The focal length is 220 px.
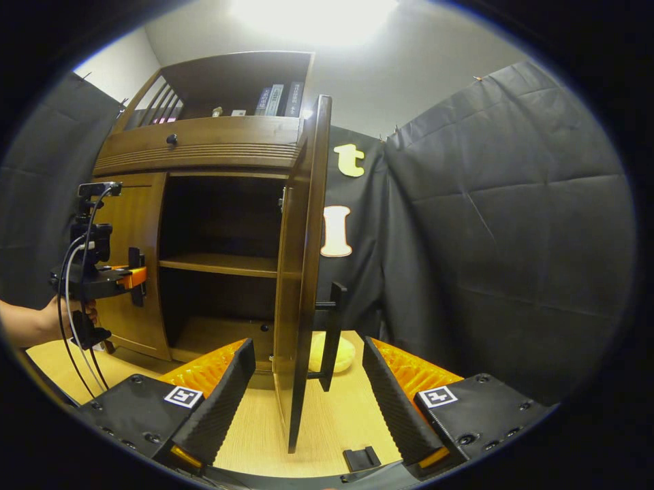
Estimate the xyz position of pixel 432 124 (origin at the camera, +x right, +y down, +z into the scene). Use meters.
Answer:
(0.571, -0.715, 0.899)

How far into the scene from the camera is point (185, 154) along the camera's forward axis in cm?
34.4

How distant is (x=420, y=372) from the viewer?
0.090 metres

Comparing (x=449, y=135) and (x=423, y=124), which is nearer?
(x=449, y=135)

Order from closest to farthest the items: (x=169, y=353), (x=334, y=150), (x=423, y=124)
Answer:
1. (x=169, y=353)
2. (x=423, y=124)
3. (x=334, y=150)

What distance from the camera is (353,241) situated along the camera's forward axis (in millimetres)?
1213

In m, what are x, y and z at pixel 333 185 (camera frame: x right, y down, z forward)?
(0.041, -0.390, 1.227)

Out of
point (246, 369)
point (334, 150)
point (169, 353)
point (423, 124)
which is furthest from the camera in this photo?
point (334, 150)

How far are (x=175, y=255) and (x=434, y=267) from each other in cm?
88.7

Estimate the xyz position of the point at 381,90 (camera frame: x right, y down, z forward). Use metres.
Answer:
(0.485, -1.449, 1.347)

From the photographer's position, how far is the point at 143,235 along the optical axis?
0.328 metres

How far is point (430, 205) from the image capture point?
871 mm

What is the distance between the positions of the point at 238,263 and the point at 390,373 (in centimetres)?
43.1

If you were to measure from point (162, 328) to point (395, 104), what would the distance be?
2.035m

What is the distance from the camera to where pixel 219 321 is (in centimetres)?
65.9

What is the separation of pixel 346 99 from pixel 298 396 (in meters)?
1.840

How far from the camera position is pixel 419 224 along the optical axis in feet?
3.036

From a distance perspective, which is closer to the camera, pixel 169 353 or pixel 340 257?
pixel 169 353

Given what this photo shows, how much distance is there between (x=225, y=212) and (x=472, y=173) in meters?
0.911

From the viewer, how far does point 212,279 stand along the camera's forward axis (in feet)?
2.320

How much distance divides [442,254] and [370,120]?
125.7cm

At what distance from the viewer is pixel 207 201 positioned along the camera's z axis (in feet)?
2.124

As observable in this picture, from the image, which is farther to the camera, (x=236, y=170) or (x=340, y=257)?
(x=340, y=257)
